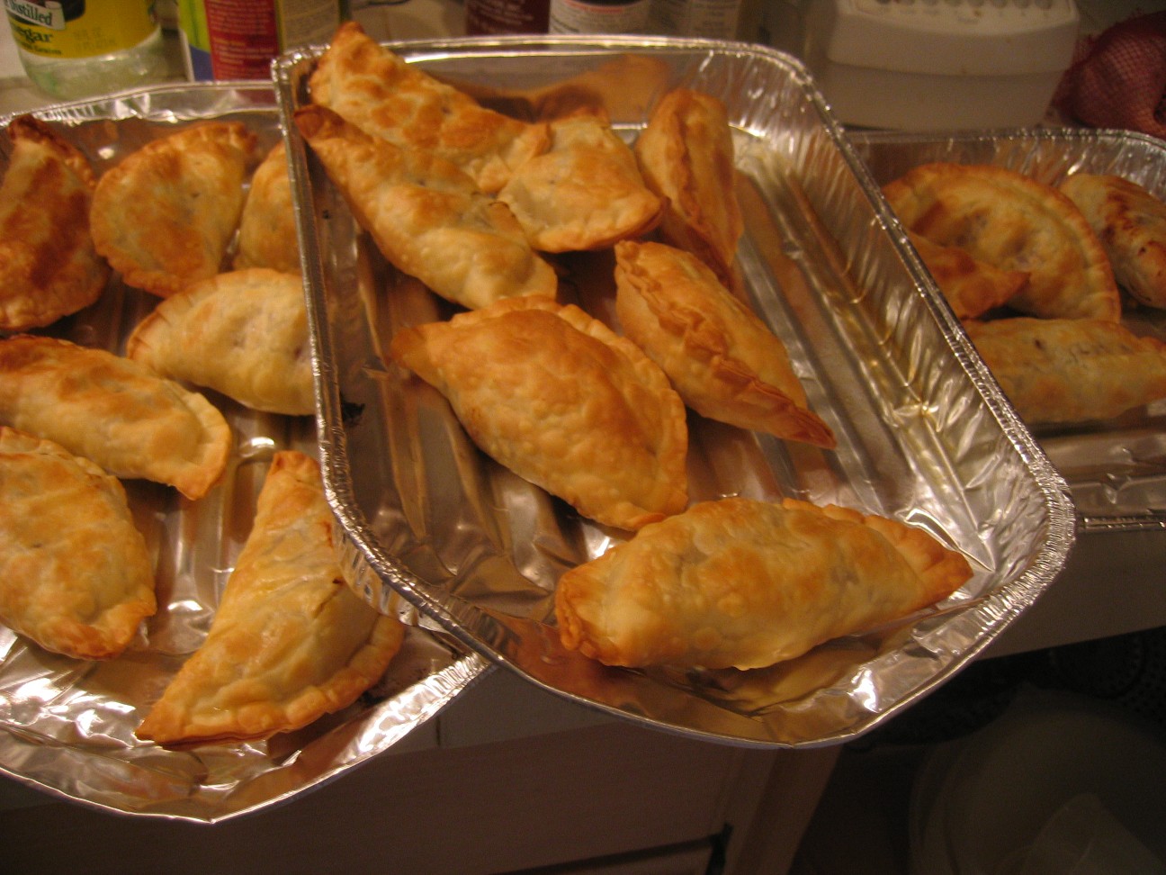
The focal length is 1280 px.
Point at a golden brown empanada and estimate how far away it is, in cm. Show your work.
Location: (748, 586)
Edges: (555, 610), (961, 554)
Span in pixels = √((961 − 555)² + (610 − 554)²) = 410 px
Actual span ≈ 14.0 cm
Distance = focal length × actual span / span in pixels = 1280 × 14.0 / 410 = 43.7 cm
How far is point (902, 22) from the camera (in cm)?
64.7
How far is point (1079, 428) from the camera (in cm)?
58.5
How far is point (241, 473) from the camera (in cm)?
51.3
